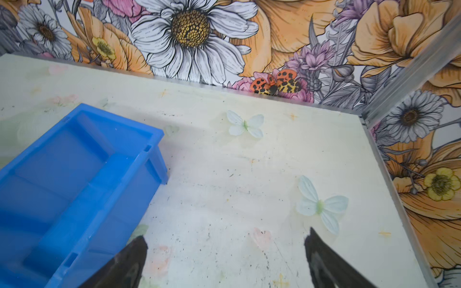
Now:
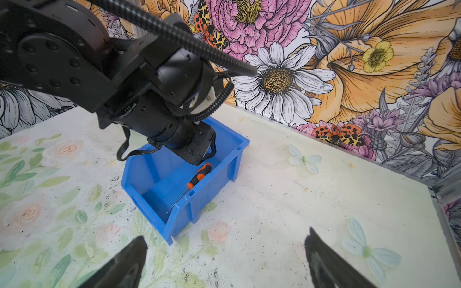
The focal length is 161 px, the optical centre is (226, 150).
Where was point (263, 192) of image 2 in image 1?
[206, 183]
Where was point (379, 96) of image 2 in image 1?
[307, 28]
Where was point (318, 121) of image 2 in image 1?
[253, 73]
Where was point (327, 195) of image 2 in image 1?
[275, 159]
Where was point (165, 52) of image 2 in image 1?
moved
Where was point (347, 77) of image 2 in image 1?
[271, 9]
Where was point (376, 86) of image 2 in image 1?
[303, 15]
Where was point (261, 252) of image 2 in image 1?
[214, 261]
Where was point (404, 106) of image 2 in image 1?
[333, 35]
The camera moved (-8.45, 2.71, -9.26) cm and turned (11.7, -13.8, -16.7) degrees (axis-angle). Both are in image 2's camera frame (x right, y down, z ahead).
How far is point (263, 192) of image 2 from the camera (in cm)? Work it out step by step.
Match in image 1: (206, 183)
Lens distortion: small
Corrected for the turn = (206, 183) rotated by (-11.7, 13.8, 16.7) degrees = (230, 217)
Shift in x = 230 - 263 = -33 px
Pixels from centre = 230 - 226 = 4 px
Depth = (focal length * move right - pixels from centre * move ahead) / shift = (161 * (-8.45) - 4 * (-9.26)) / (-33) = (-1360.45 - (-37.04)) / (-33) = -1323.41 / (-33) = 40.1 cm
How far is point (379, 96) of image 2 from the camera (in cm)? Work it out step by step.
Match in image 1: (307, 28)
Lens distortion: small, but non-square pixels can throw off triangulation
Estimated depth ~ 43.6 cm
